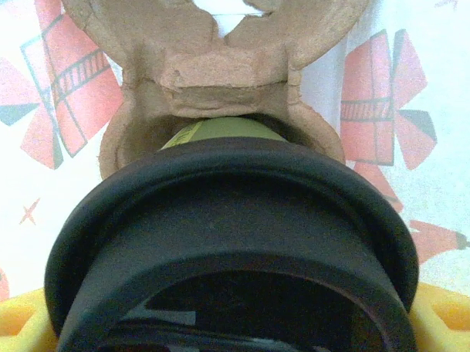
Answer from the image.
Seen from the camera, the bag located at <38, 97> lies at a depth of 15.7 cm.
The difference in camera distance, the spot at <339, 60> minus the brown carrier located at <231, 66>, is 3.3 cm.
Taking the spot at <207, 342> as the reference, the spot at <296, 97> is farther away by 5.0 cm.
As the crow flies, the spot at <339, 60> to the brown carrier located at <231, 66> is 6.3 cm.
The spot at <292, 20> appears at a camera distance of 12.1 cm.
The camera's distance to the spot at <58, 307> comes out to 6.9 cm.
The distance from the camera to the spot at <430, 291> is 7.6 cm.
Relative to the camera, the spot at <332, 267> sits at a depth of 5.0 cm.
